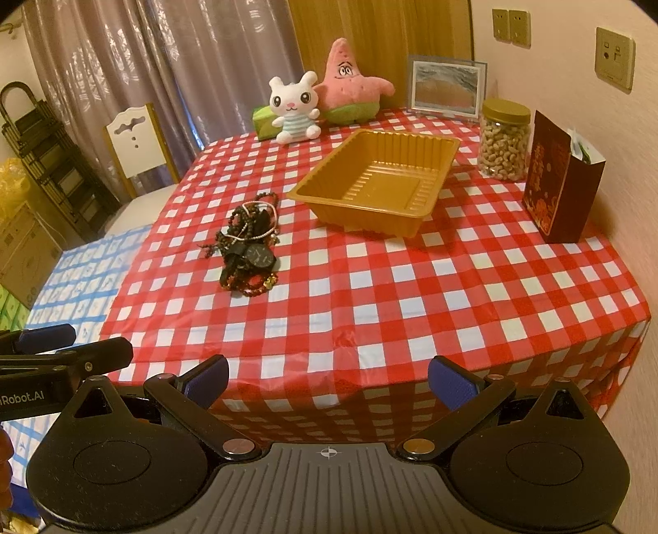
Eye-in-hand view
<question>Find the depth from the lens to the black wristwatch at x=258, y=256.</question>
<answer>41.6 cm</answer>
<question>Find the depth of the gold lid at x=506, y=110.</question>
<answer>39.4 cm</answer>
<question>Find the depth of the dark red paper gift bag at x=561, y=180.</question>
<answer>29.1 cm</answer>
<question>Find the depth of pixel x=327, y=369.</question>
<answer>30.9 cm</answer>
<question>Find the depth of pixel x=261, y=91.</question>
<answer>145.2 cm</answer>
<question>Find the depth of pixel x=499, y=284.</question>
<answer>33.7 cm</answer>
